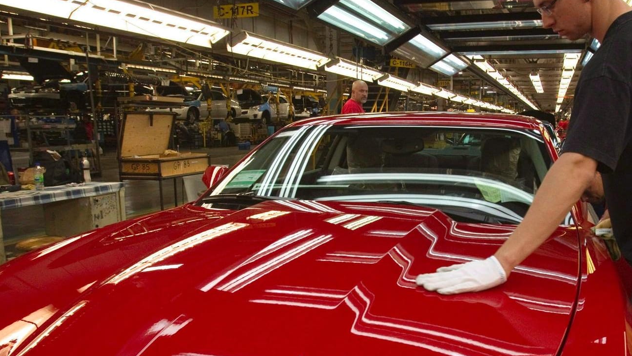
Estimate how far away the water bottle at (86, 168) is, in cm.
503.1
